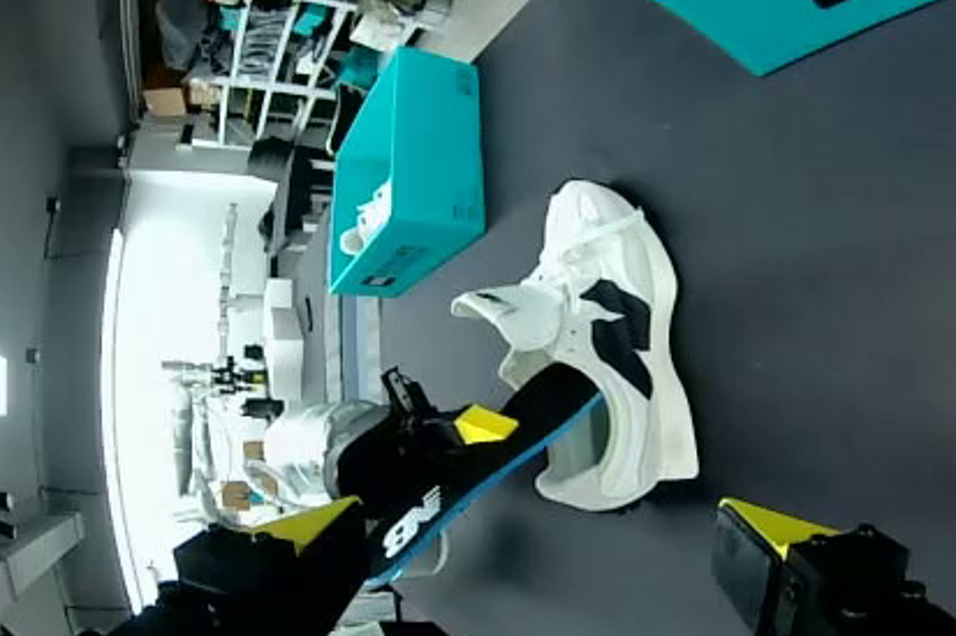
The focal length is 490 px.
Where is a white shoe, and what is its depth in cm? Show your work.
Pixel: (591, 311)
Endpoints: (544, 251), (657, 484)
Span in the image = √((657 − 544)² + (484 − 251)²) = 259 px
Real span ≈ 20.7 cm
Depth = focal length × real span ÷ span in the image = 490 × 20.7 ÷ 259 = 39.2 cm
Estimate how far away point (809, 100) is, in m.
0.289
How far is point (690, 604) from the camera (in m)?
0.360
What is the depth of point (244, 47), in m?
2.744
